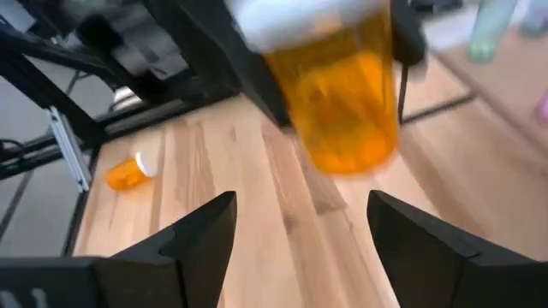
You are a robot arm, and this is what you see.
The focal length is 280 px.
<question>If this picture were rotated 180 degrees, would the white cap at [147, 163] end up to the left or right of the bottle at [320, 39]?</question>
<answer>Right</answer>
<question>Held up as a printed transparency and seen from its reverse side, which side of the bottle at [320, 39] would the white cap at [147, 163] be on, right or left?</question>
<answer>Right</answer>
